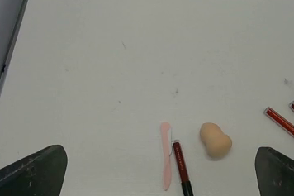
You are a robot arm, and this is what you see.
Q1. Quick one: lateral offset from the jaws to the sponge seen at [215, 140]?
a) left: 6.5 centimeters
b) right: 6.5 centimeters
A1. b) right: 6.5 centimeters

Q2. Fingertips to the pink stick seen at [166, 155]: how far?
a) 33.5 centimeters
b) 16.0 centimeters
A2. a) 33.5 centimeters

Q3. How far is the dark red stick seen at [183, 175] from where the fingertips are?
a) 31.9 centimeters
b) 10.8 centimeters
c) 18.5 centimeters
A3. a) 31.9 centimeters

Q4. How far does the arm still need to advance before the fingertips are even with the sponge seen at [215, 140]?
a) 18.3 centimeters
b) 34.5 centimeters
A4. a) 18.3 centimeters

